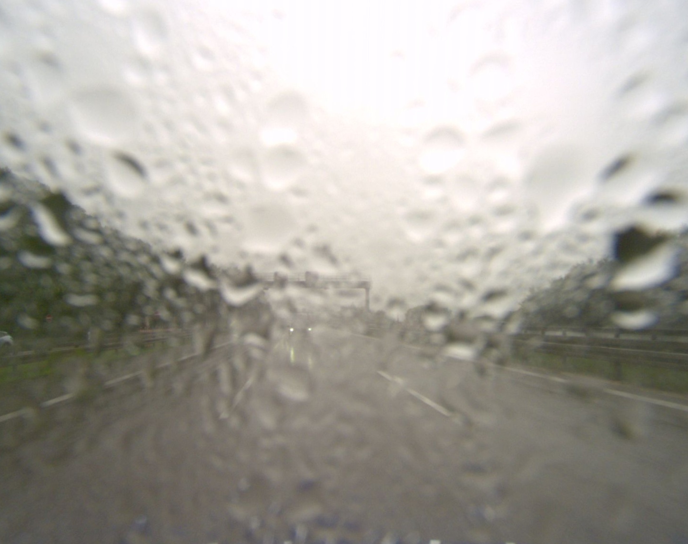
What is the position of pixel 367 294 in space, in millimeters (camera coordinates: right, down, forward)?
(2375, 2892, 52821)

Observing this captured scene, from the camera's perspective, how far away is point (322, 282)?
5220cm

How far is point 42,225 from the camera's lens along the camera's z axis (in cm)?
7410

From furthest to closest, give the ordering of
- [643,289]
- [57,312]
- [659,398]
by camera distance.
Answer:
[643,289] > [57,312] > [659,398]

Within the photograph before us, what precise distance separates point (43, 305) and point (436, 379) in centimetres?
5313

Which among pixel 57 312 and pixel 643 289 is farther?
pixel 643 289

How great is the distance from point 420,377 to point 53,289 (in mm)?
51264

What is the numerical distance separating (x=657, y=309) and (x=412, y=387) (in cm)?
5432

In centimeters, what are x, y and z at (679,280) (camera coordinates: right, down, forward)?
(3511, 140, 5154)

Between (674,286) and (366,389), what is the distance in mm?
53980

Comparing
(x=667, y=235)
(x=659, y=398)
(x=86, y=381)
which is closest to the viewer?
(x=659, y=398)

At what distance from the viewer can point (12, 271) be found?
235 ft

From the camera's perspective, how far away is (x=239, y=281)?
5100 centimetres

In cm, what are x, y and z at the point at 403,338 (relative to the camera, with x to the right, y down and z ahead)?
(386, 472, 3046)

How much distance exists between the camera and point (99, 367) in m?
16.1

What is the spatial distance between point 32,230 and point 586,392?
88.4 metres

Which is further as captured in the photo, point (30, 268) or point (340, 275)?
point (30, 268)

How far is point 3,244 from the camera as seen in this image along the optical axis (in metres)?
68.9

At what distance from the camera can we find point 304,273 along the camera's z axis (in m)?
53.0

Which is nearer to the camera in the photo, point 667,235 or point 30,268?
point 667,235

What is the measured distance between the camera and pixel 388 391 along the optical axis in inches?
384

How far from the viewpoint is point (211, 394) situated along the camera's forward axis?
9453 millimetres

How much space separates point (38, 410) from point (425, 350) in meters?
16.5
